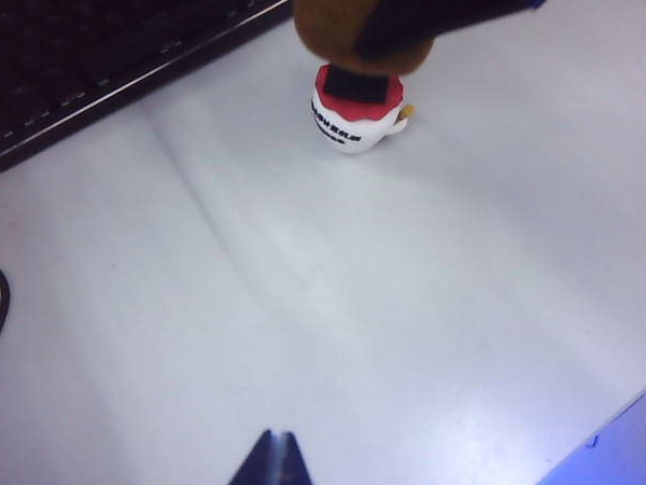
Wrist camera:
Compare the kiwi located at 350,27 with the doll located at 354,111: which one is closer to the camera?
The nearer one is the kiwi.
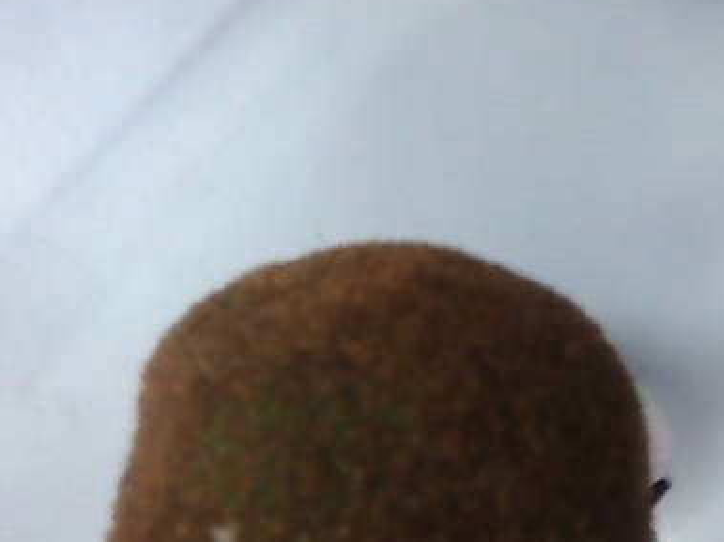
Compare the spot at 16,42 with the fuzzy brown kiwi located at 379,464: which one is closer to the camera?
The nearer one is the fuzzy brown kiwi located at 379,464.
